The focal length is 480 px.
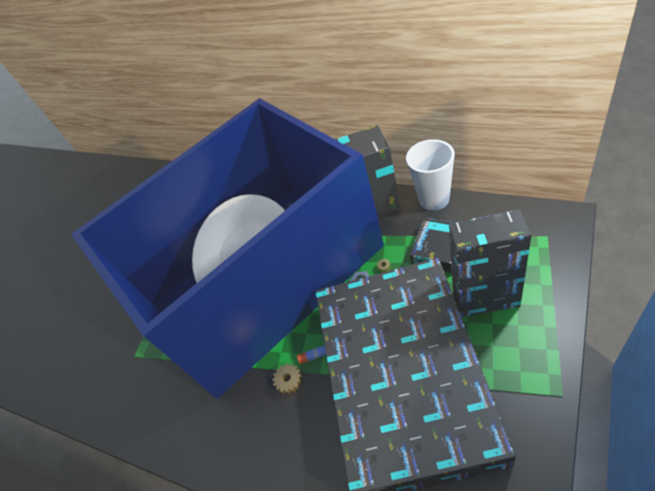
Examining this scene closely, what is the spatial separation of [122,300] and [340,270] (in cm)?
34.0

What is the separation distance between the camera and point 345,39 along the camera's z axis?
1059 mm

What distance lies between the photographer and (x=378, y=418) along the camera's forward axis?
0.622m

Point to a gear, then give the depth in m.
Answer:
[292, 381], 0.728 m

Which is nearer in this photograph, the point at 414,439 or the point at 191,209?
the point at 414,439

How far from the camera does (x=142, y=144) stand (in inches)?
66.34

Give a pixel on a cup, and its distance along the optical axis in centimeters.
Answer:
(434, 181), 81.0 centimeters

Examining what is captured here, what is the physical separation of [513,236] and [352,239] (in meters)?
0.265

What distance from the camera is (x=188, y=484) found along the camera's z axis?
0.686 metres

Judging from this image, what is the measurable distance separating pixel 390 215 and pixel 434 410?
1.285 ft

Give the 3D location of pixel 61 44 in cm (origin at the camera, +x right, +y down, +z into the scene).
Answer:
(-78.0, -59.0, 140.8)

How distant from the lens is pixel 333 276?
2.617 feet

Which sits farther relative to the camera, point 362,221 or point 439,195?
point 439,195

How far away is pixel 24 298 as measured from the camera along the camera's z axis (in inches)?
39.27

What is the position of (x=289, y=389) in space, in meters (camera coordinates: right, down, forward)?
(-0.058, 0.219, 0.726)

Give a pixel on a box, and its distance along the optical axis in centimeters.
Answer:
(489, 262), 62.9 centimeters

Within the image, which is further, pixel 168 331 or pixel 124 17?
pixel 124 17

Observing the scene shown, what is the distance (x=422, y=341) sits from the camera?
67.2 cm

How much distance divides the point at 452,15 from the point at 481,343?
24.89 inches

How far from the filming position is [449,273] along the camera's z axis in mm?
791
